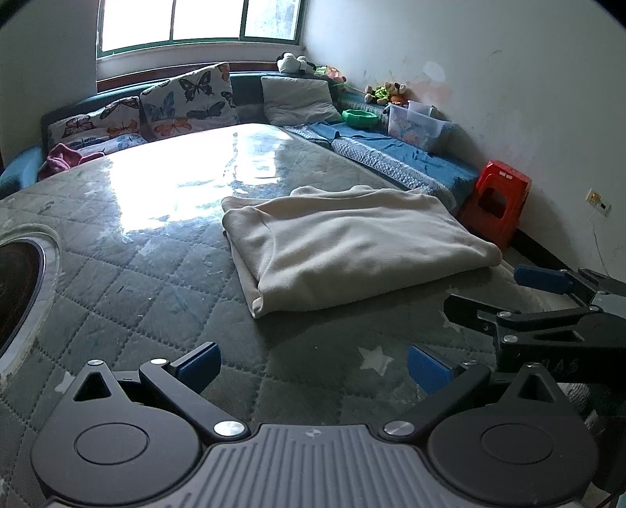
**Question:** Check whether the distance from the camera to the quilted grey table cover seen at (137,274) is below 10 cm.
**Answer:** no

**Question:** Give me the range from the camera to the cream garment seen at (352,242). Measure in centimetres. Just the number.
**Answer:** 26.6

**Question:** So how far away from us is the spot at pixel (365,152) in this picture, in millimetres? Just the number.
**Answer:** 1581

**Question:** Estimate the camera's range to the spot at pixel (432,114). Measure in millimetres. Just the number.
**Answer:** 1647

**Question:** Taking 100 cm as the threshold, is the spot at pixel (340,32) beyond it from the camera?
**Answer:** yes

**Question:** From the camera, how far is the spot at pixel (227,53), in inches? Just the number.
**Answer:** 82.0

